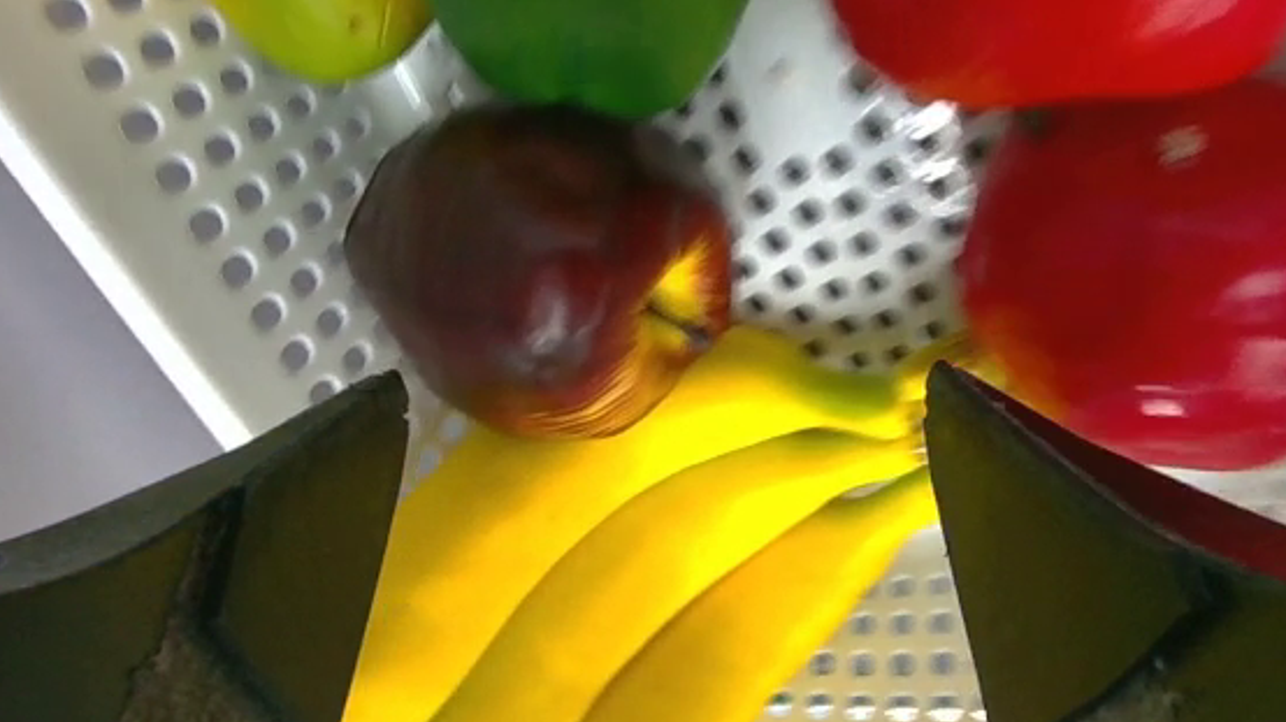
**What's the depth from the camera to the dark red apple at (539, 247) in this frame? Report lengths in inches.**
Around 6.8 in.

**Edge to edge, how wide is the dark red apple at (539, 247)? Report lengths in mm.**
Around 73 mm across.

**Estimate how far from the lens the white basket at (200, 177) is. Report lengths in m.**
Maybe 0.191 m.

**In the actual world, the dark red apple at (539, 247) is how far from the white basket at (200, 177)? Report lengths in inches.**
It comes to 3.1 in.

